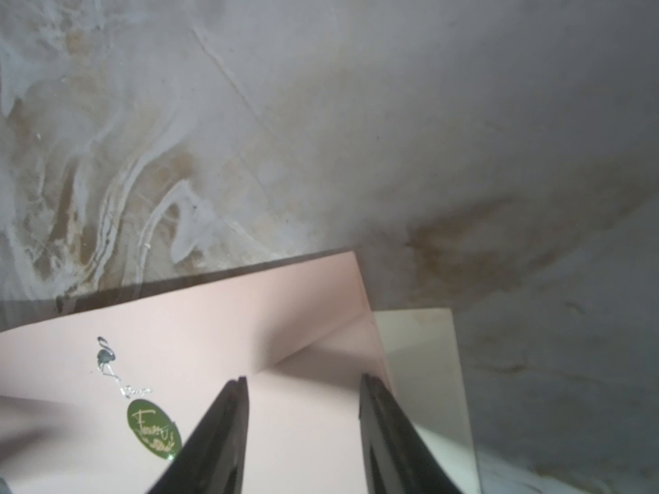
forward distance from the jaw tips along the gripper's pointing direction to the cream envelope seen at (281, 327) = 0.5 inches
